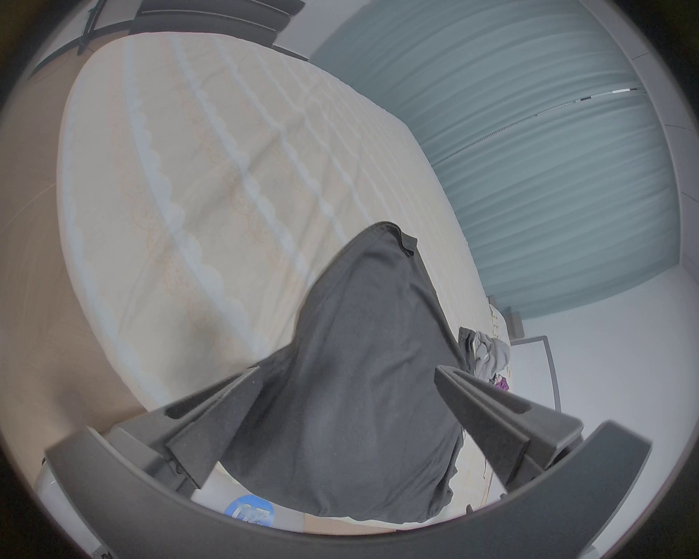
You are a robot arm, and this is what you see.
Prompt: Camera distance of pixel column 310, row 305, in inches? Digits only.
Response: 6.3

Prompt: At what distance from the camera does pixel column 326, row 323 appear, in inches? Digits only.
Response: 6.6

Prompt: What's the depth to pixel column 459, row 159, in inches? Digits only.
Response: 45.5

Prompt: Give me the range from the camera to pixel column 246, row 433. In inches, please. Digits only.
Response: 3.7

